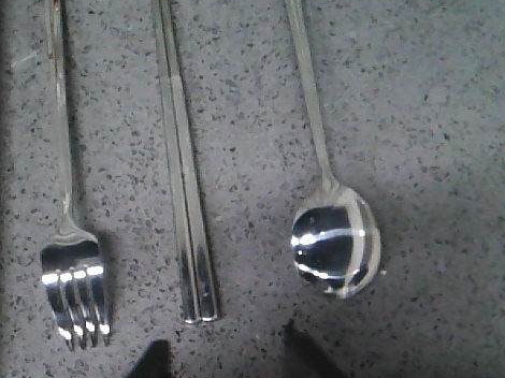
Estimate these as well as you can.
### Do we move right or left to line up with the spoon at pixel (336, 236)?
The spoon at pixel (336, 236)? right.

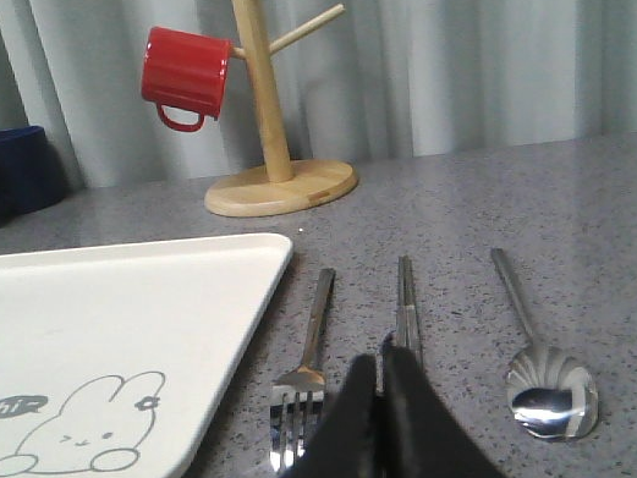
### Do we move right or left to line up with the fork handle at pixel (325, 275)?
The fork handle at pixel (325, 275)? left.

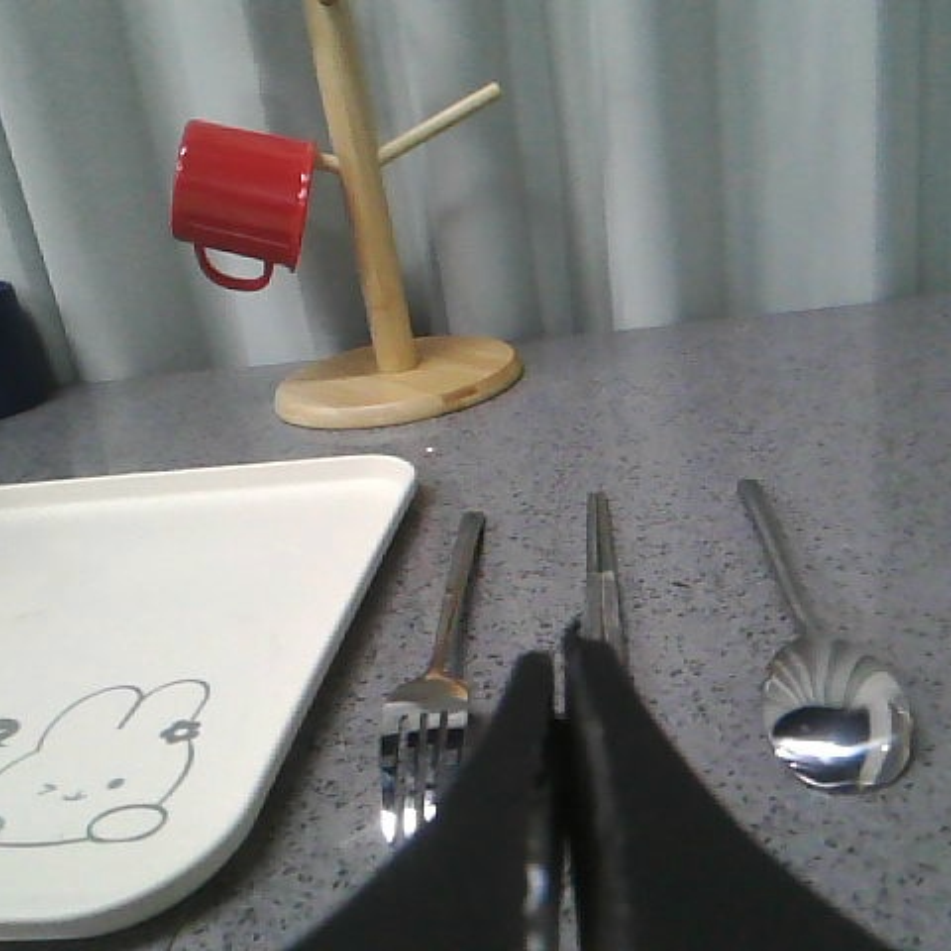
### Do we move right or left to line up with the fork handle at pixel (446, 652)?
The fork handle at pixel (446, 652)? left.

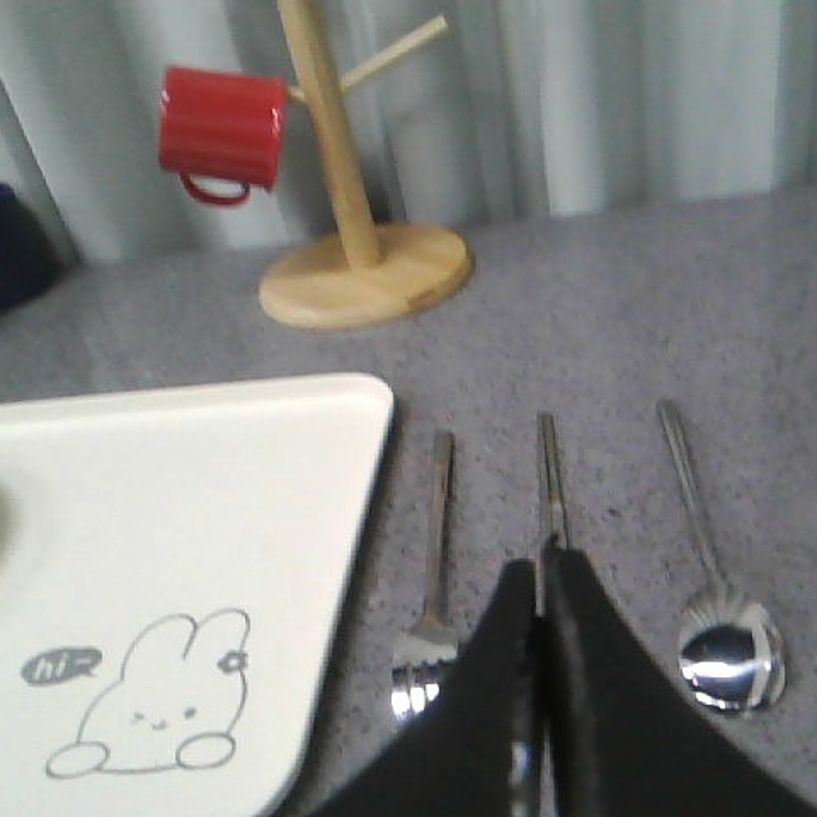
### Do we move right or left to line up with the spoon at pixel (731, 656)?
The spoon at pixel (731, 656)? right.

